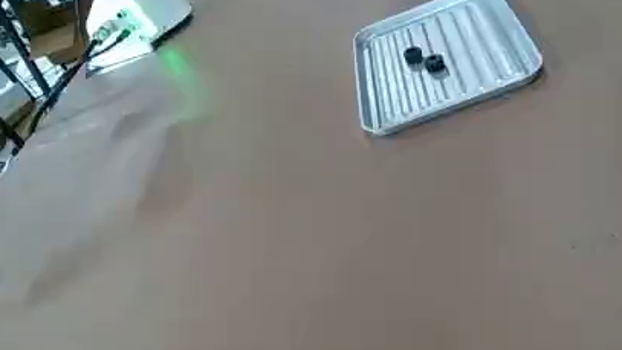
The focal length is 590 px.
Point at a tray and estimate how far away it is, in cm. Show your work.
Pixel: (468, 26)
Opposite edges: (357, 89), (521, 26)
Apparent size = √((521 − 357)² + (89 − 26)²) = 176 px
True size ≈ 19.9 cm
Distance from the camera = focal length × true size ÷ apparent size = 590 × 19.9 ÷ 176 = 66.7 cm
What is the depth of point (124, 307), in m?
0.561
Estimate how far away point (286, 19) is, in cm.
98.6
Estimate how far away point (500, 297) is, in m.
0.415
